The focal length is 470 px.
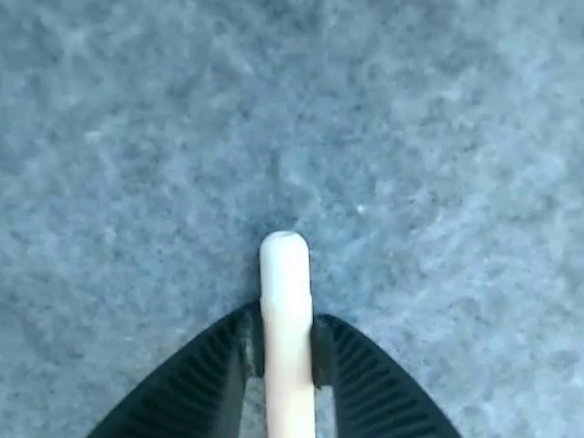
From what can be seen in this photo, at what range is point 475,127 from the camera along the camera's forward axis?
0.433 ft

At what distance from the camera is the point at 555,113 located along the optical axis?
130mm

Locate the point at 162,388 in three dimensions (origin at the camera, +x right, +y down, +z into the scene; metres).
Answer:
(-0.026, 0.034, 0.096)

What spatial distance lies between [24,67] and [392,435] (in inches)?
5.18

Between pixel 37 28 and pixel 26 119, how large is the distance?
0.03 m

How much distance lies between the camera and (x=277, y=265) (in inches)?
5.27

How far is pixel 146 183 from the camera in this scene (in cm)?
13.9

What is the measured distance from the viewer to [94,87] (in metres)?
0.13

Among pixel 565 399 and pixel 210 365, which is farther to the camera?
pixel 565 399

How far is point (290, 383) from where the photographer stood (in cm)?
12.8

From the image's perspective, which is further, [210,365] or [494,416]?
[494,416]

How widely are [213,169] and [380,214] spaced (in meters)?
0.05

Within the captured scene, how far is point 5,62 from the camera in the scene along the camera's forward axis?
0.437ft

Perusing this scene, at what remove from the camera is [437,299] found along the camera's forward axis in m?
0.14

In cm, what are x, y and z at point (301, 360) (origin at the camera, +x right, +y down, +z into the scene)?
(0.3, 3.9, 12.7)

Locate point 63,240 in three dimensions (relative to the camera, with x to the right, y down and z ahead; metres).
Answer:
(-0.069, 0.006, 0.144)

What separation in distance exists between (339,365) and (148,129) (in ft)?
0.27

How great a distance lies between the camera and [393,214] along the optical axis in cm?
13.9

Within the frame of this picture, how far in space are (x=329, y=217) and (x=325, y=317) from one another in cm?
3.0

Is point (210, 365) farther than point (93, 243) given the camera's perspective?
No

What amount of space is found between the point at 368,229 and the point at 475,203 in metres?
0.03
